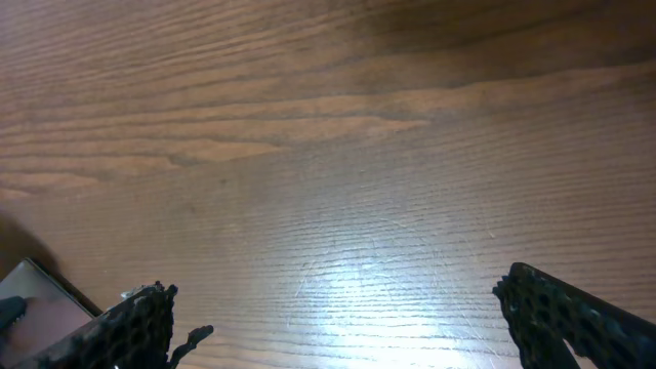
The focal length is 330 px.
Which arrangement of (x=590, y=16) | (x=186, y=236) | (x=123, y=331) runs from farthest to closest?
(x=186, y=236) → (x=590, y=16) → (x=123, y=331)

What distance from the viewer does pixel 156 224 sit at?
0.942 feet

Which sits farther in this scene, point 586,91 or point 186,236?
point 186,236

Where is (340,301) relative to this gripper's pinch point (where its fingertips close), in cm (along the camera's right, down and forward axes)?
(1.2, 5.5, 15.7)

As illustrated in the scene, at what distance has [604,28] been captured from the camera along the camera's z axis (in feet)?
0.64

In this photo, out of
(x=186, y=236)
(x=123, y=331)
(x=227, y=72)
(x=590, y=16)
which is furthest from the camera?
(x=186, y=236)

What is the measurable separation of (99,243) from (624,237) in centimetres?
40.6

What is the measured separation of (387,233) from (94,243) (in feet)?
0.88

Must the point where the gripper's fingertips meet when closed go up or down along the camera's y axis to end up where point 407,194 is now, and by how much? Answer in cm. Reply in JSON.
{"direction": "up", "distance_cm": 2.7}

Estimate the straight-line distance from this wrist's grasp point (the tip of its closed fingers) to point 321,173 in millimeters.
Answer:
158

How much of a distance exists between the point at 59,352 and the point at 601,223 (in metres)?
0.26

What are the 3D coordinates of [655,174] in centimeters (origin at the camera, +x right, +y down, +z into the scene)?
(19.7, -0.5, 19.6)

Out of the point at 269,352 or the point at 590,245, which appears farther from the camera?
the point at 269,352

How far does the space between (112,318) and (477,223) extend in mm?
212

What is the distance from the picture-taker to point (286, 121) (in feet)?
0.82

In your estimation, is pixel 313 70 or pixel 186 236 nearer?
pixel 313 70

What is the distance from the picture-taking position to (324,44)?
23.7cm

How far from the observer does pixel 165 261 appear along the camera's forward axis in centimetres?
28.8

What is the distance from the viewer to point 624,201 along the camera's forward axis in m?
0.20

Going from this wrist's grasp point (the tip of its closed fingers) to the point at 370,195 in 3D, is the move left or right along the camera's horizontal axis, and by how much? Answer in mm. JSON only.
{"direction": "right", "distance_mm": 33}

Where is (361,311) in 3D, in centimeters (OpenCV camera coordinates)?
(2.7, 9.6, 24.9)

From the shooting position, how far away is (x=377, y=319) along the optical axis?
0.25m

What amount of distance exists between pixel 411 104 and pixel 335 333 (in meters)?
0.18

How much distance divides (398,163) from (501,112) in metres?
0.07

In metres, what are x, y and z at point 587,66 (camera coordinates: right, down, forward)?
(0.159, -0.071, 0.199)

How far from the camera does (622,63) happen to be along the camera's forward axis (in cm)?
19.5

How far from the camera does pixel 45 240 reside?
0.32 metres
